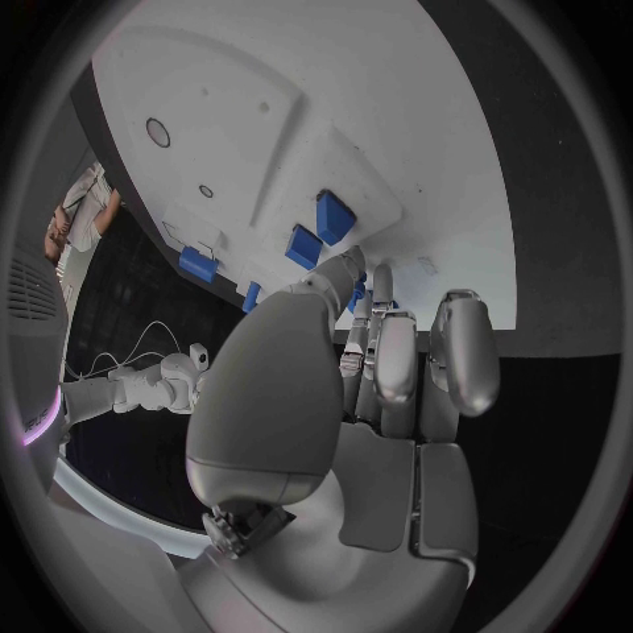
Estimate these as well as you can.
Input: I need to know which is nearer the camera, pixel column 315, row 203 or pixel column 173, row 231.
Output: Pixel column 315, row 203.
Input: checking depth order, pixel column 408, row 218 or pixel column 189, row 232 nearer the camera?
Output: Pixel column 408, row 218.
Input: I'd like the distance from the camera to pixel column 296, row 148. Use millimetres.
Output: 73 mm.
